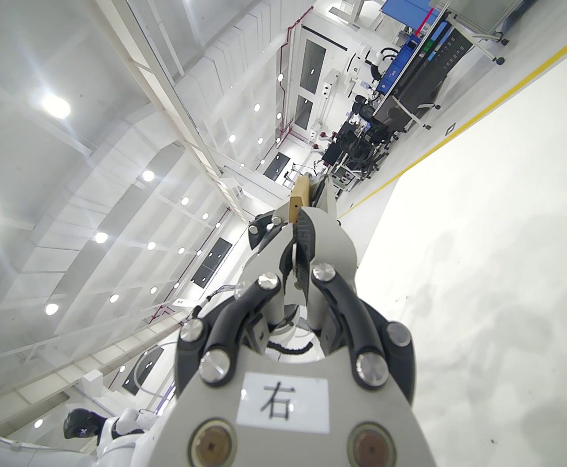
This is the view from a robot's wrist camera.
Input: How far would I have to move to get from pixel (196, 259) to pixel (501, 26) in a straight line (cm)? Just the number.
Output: 752
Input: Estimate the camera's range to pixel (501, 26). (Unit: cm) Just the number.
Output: 201
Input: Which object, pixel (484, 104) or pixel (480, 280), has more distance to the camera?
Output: pixel (484, 104)
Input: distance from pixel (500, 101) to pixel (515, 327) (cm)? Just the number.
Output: 225
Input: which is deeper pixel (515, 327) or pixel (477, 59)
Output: pixel (477, 59)
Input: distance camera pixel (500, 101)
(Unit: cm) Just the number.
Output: 155
